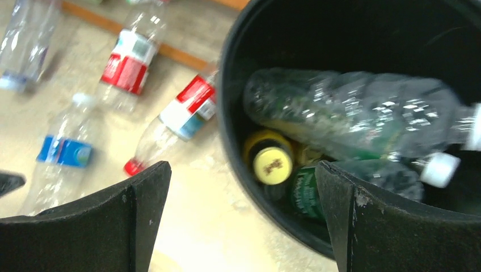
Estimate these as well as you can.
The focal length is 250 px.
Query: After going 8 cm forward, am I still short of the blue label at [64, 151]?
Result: Yes.
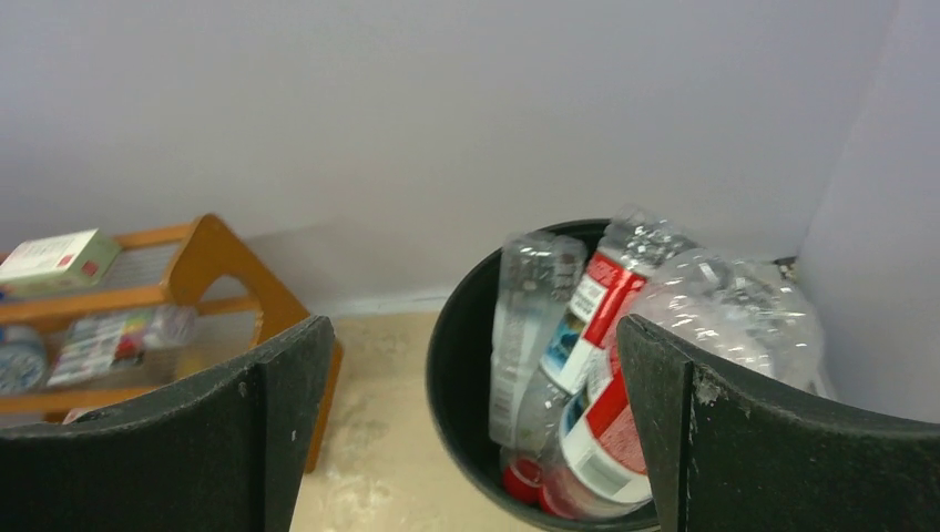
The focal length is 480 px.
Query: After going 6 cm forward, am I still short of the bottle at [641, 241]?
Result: Yes.
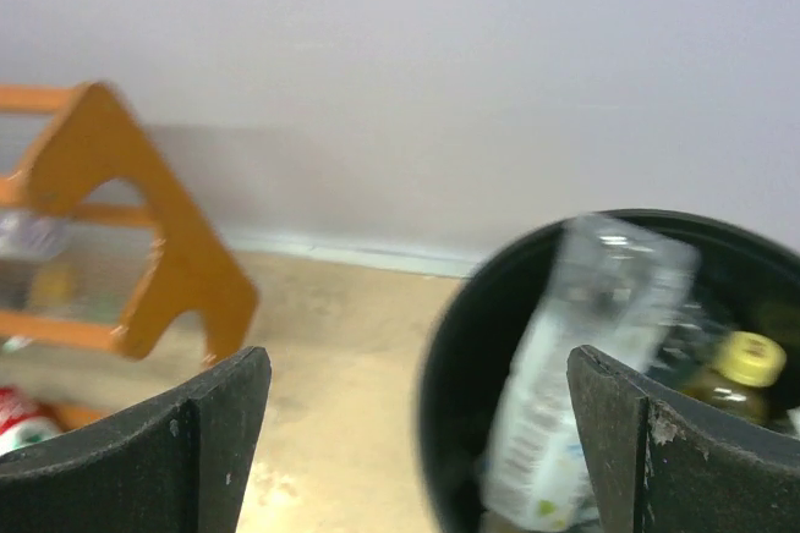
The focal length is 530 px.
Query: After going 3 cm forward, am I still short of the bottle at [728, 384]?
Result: Yes.
